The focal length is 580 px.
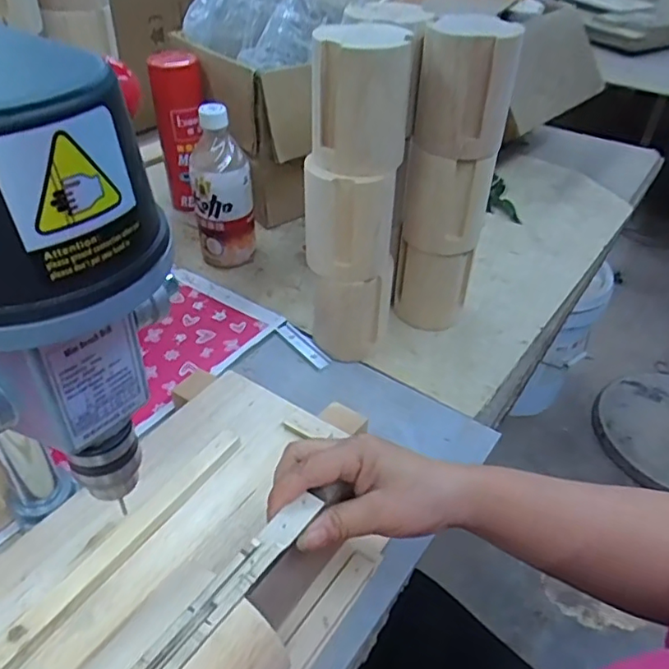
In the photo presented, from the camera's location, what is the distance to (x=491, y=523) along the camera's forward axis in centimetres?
33.9

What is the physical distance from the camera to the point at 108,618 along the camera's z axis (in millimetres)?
363

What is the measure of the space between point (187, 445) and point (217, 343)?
16.3 centimetres

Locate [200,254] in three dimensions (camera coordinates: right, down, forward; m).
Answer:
(-0.168, -0.101, 0.728)

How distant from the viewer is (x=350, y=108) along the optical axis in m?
0.446

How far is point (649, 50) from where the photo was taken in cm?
176.5

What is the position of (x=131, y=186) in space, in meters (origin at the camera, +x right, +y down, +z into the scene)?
(-0.066, -0.048, 0.187)

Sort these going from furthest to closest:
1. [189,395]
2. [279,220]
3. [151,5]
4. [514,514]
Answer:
[151,5] > [279,220] > [189,395] > [514,514]

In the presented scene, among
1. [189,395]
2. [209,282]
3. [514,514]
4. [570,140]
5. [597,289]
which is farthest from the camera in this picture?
[597,289]

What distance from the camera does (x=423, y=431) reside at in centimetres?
52.5

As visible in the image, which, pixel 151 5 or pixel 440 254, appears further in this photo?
pixel 151 5

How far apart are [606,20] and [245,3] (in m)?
1.380

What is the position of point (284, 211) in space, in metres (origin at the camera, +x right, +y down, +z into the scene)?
(-0.067, -0.165, 0.775)

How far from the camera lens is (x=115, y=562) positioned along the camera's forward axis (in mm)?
393

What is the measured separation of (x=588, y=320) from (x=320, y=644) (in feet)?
3.637

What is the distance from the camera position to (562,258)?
2.485 ft

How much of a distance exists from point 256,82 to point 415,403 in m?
0.411

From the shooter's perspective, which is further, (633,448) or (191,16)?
(633,448)

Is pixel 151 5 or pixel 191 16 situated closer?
pixel 191 16

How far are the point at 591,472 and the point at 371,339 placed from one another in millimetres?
993

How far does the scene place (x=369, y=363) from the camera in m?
0.598

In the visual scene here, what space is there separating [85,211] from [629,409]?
1537mm

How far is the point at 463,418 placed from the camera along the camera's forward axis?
539mm
